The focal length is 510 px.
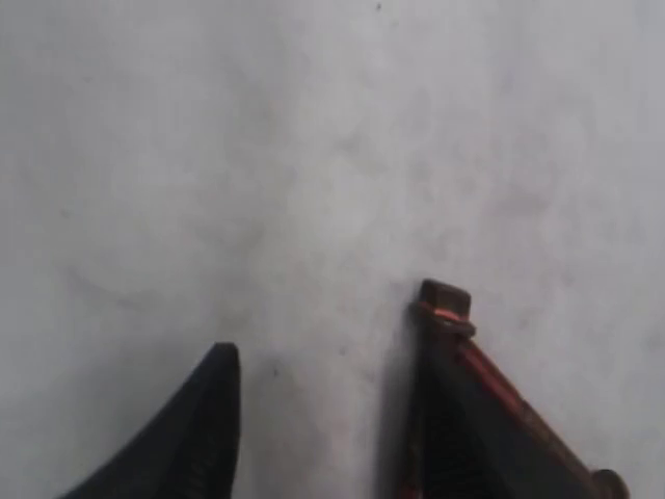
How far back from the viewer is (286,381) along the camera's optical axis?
0.140 meters

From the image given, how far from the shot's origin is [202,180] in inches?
5.21

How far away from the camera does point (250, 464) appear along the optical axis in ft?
0.461

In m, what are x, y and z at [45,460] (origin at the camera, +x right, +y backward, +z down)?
(-0.073, -0.133, 0.059)

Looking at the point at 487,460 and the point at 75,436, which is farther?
the point at 75,436

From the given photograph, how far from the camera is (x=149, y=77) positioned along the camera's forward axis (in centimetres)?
12.9

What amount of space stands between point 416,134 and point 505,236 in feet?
0.124

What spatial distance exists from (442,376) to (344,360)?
4.0 cm

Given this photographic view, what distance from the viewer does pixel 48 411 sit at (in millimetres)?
132

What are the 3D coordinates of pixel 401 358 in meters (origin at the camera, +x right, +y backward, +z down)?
(0.018, -0.145, 0.036)

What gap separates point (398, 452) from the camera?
147 mm

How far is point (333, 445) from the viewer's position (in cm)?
14.3

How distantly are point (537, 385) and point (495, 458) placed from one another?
2.88 inches

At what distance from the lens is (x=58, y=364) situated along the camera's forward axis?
5.18 inches

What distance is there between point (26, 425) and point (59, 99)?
0.081 meters

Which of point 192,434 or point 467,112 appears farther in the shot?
point 467,112

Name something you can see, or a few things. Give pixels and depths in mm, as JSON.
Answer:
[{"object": "bolt", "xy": [463, 338], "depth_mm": 138}]
